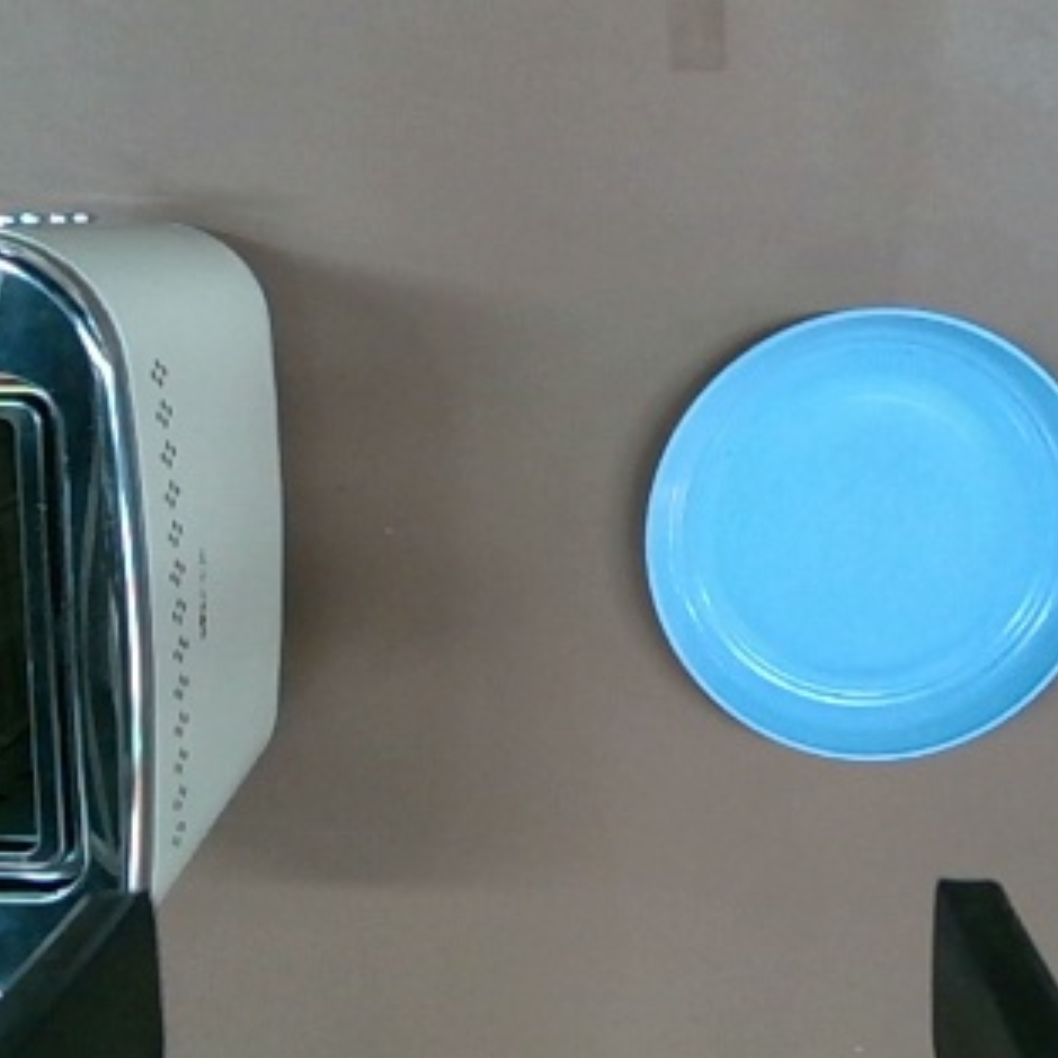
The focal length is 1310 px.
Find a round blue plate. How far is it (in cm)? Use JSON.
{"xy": [880, 491], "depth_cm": 57.0}
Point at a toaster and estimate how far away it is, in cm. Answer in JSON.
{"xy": [32, 397], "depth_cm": 38.2}
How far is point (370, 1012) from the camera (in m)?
0.613
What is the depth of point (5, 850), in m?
0.408
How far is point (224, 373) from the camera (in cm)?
48.3
